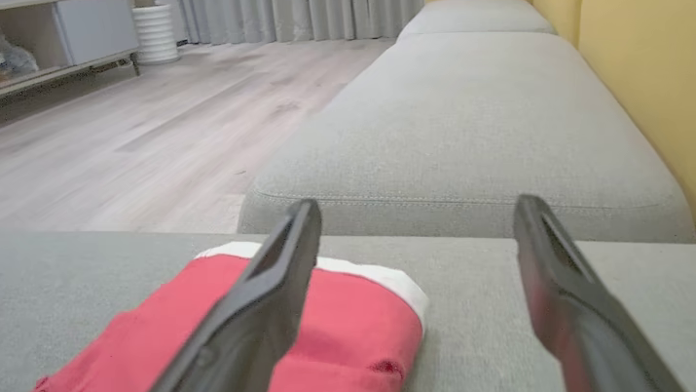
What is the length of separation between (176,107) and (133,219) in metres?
1.084

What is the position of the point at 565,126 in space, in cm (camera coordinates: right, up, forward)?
(31.0, 9.9, 64.9)

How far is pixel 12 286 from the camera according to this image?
39.9 centimetres

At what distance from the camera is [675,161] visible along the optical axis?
62.4 cm

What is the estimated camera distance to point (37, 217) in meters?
1.409

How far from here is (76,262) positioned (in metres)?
0.424

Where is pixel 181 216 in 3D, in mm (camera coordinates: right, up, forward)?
(-429, -53, 1318)

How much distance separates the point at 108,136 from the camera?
6.542 ft

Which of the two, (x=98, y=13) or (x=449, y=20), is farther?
(x=98, y=13)

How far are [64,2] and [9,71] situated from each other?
0.420m

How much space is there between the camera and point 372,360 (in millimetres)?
225

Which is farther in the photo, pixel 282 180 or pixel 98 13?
pixel 98 13

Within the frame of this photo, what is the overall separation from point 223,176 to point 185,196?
0.143 metres

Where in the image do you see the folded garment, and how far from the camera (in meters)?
(352, 331), 0.240 meters

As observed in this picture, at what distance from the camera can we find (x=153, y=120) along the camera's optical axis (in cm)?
213.8

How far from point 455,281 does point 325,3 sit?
358.0 centimetres

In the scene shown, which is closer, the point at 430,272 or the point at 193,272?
the point at 193,272

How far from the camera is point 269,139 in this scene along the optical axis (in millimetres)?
1771
